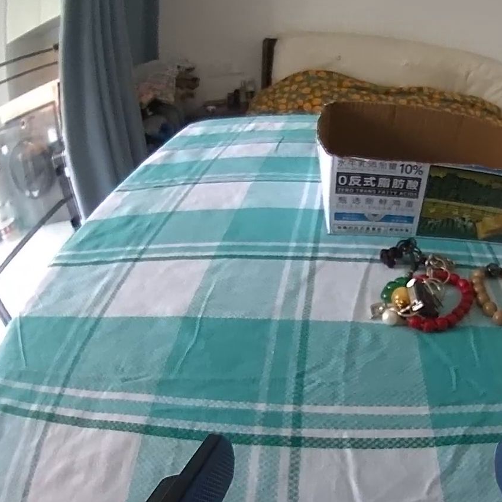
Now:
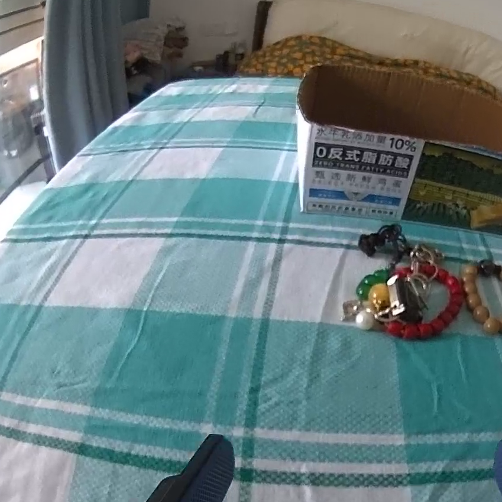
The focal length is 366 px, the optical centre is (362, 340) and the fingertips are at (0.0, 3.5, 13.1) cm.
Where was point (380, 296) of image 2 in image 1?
[401, 297]
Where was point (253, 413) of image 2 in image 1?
[300, 393]
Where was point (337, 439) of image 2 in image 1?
[372, 411]
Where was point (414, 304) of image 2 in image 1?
[431, 302]
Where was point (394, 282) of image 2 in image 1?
[413, 284]
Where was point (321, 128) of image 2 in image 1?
[341, 159]
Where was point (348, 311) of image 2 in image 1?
[375, 311]
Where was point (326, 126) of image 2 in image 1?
[345, 157]
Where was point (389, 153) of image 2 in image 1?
[400, 177]
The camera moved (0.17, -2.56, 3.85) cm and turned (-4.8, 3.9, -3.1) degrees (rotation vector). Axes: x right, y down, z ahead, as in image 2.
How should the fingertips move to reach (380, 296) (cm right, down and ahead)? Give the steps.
In image 1: (401, 297)
Lens distortion: small
Without the rotation = (401, 297) rotated by (4.8, -3.9, 3.1) degrees = (379, 267)
Shift in y = 267 - 296 = -29 px
Pixels from centre = 267 - 340 = -73 px
Depth = (focal length * move down - pixels from centre * move ahead) / shift = (366 * (-2.56) - (-73) * 3.85) / (-29) = (-936.96 - (-281.05)) / (-29) = -655.91 / (-29) = 22.6 cm
Right of the camera = (x - centre x) * depth / focal length = (380 - 362) * 22.6 / 366 = 1.1 cm
Down from the camera = (y - centre y) * depth / focal length = (296 - 340) * 22.6 / 366 = -2.7 cm
From the fingertips = (right, down, depth) - fingertips = (1.1, -2.7, 22.6) - (0.0, 3.5, 13.1) = (1.1, -6.2, 9.5) cm
Between the fingers? no
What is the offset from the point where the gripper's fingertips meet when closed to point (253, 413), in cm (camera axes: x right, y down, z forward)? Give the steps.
In image 1: (300, 393)
Lens distortion: small
Without the rotation = (300, 393) rotated by (4.8, -3.9, 3.1) degrees = (273, 358)
Shift in y = 358 - 413 = -55 px
Pixels from centre = 358 - 340 = 18 px
Depth = (focal length * move down - pixels from centre * move ahead) / shift = (366 * (-2.56) - 18 * 3.85) / (-55) = (-936.96 - 69.3) / (-55) = -1006.26 / (-55) = 18.3 cm
Right of the camera ~ -5.7 cm
Down from the camera ~ 3.8 cm
From the fingertips = (right, down, depth) - fingertips = (-5.7, 3.8, 18.3) - (0.0, 3.5, 13.1) = (-5.7, 0.3, 5.2) cm
Between the fingers? no
